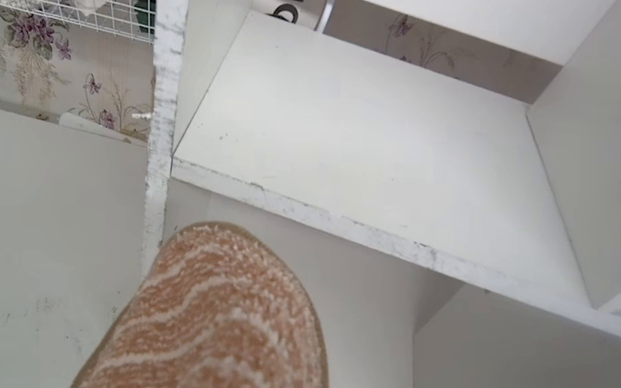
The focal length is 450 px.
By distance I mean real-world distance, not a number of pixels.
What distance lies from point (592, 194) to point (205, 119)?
0.172 m

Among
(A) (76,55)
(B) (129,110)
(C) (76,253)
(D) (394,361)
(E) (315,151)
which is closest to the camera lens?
(E) (315,151)

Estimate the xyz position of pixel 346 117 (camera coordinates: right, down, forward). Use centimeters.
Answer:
(1.6, -3.6, 24.3)

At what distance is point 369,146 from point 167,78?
10.9 cm

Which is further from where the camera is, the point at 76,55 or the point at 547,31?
the point at 76,55

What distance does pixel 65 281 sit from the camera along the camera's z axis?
391 millimetres

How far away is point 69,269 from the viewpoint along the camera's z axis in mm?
401

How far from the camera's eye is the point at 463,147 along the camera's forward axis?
25.5 cm

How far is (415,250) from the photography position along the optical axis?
194 millimetres

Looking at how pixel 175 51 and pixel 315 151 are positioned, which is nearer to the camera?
pixel 175 51

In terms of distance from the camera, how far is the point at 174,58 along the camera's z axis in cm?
15.1

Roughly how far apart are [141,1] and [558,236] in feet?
0.899

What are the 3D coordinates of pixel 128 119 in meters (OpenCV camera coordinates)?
(-0.242, -0.092, 0.571)

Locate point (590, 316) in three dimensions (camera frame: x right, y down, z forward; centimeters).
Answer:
(10.9, 4.7, 20.0)

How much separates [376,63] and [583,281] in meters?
0.154

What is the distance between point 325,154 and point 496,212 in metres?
0.081

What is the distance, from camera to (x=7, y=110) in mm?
555

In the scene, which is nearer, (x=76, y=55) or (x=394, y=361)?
(x=394, y=361)

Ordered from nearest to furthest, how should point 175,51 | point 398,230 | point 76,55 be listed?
point 175,51 → point 398,230 → point 76,55

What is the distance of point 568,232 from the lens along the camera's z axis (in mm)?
228

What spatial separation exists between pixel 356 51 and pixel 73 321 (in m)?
0.312

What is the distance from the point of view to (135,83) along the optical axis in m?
0.544

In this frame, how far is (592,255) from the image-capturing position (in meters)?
0.210
